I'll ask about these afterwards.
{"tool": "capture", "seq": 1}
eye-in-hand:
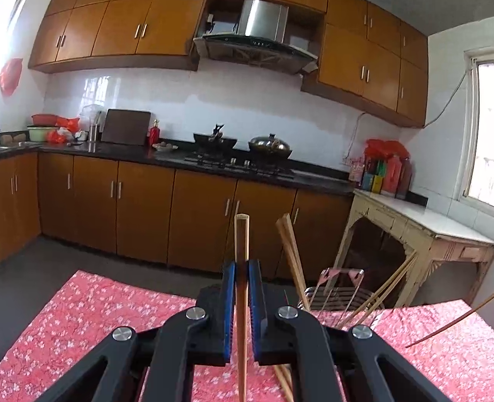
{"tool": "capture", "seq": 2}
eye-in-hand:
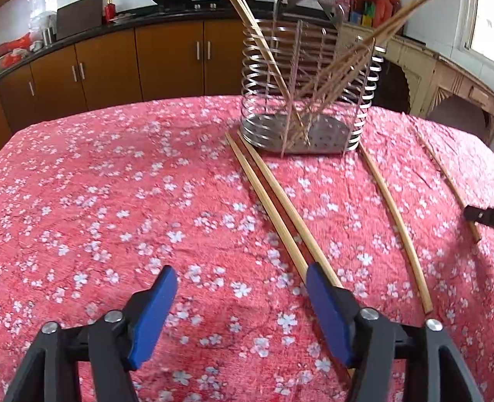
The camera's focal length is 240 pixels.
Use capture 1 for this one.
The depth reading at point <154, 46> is 4.2 feet.
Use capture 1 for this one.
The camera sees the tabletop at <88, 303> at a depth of 1.1 feet.
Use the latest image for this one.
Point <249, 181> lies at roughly 0.7 feet from the camera.
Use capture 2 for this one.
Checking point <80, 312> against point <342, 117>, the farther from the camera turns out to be point <342, 117>.
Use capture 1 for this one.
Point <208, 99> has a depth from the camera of 5.8 feet.
